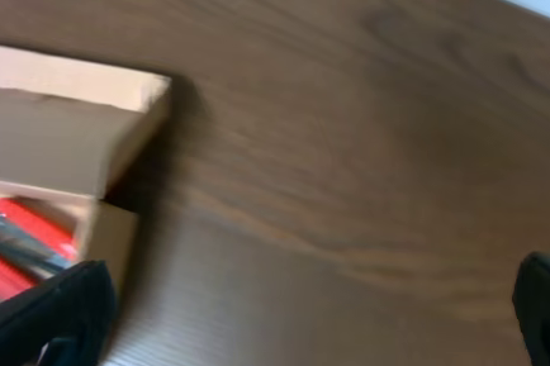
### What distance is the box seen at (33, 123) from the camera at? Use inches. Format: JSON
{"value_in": 14.2}

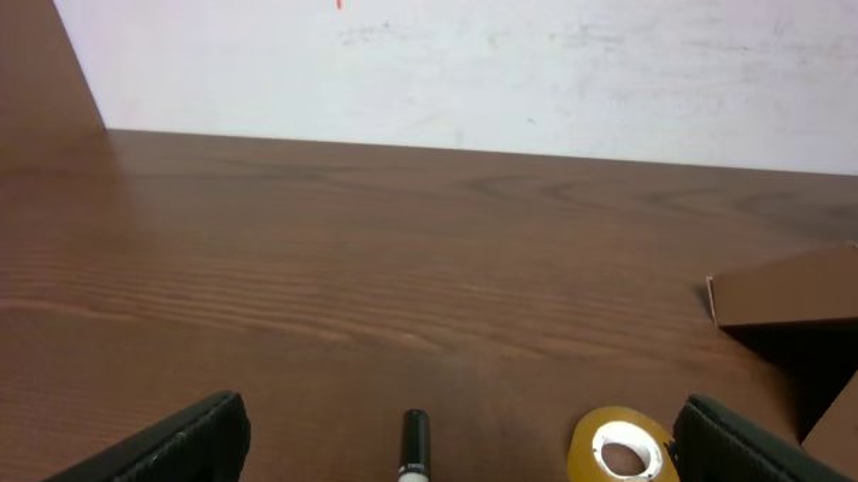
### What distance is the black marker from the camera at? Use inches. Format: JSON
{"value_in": 9.7}

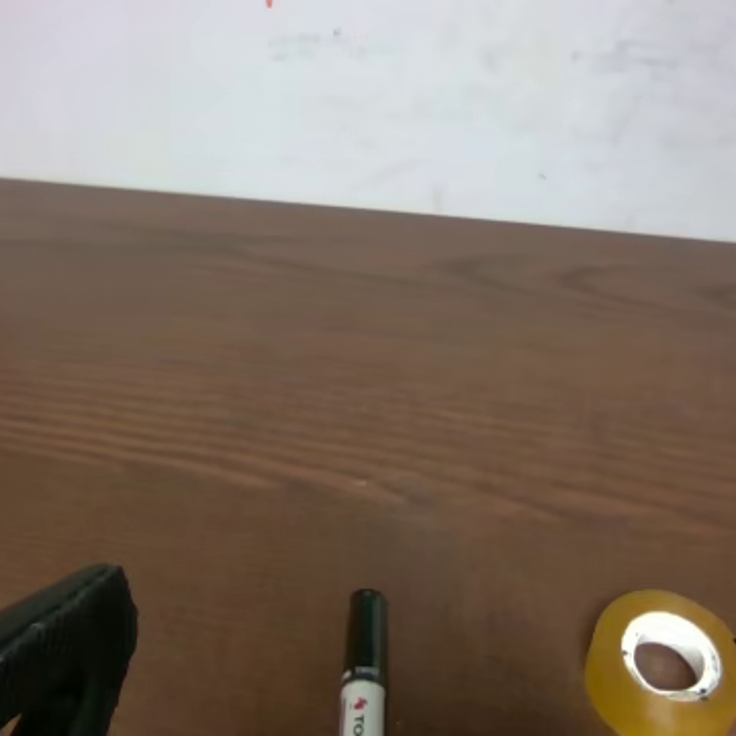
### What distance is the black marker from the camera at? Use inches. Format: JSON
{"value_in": 9.6}

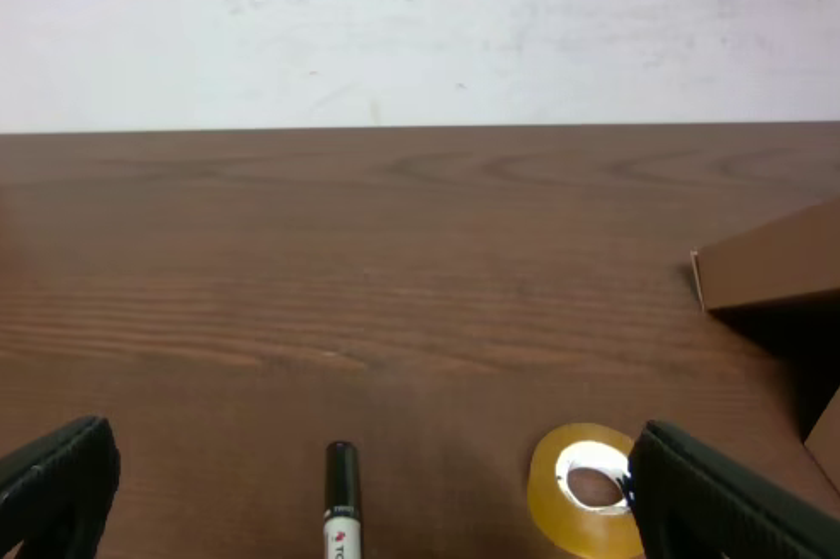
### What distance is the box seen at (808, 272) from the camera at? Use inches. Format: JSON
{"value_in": 9.8}

